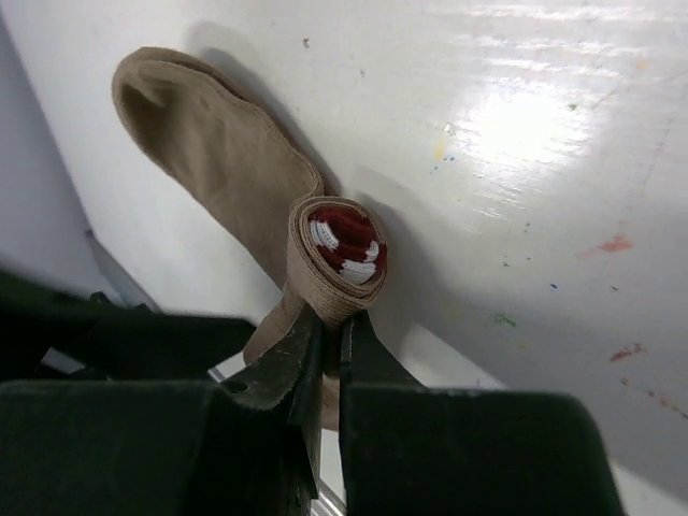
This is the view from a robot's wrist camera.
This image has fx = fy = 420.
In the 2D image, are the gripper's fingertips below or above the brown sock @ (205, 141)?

The gripper's fingertips appear below the brown sock @ (205, 141) in the 2D image.

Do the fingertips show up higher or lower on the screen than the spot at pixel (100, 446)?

The fingertips are higher in the camera image.

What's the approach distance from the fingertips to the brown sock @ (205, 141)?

About 2.9 inches.

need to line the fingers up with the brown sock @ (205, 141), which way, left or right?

From what I can see, left.

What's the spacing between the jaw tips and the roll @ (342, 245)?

Close to 1.2 inches.

